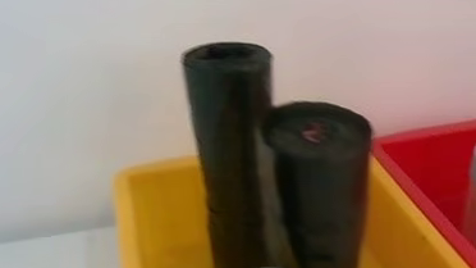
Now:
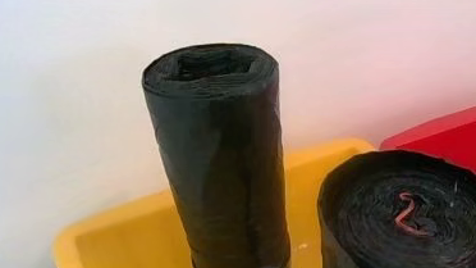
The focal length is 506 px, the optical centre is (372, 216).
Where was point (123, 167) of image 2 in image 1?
[171, 138]
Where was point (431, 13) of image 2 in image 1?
[423, 45]
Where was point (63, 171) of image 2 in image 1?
[128, 135]
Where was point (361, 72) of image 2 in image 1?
[362, 87]
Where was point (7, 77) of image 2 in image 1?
[101, 62]
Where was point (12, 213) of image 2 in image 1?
[89, 162]
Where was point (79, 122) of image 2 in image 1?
[145, 100]
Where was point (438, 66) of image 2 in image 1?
[429, 89]
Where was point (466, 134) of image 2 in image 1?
[443, 142]
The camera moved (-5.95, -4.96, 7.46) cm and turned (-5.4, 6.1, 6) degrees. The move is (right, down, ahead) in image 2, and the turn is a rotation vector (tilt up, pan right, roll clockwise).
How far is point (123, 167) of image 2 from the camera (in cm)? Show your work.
Same point in image 1: (171, 138)
Lens distortion: small
Without the rotation = (171, 138) rotated by (5.4, -6.1, -6) degrees = (91, 109)
Parallax in y = 109 - 167 = -58 px
Pixels from centre = 109 - 216 = -107 px
Depth = (focal length * move down - pixels from centre * move ahead) / parallax = (506 * (-4.96) - (-107) * 7.46) / (-58) = (-2509.76 - (-798.22)) / (-58) = -1711.54 / (-58) = 29.5 cm
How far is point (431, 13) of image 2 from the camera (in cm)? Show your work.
Same point in image 1: (423, 45)
Lens distortion: small
Without the rotation = (423, 45) rotated by (5.4, -6.1, -6) degrees = (349, -11)
Parallax in x = 349 - 431 = -82 px
Pixels from centre = 349 - 372 = -23 px
Depth = (focal length * move right - pixels from centre * move ahead) / parallax = (506 * (-5.95) - (-23) * 7.46) / (-82) = (-3010.7 - (-171.58)) / (-82) = -2839.12 / (-82) = 34.6 cm
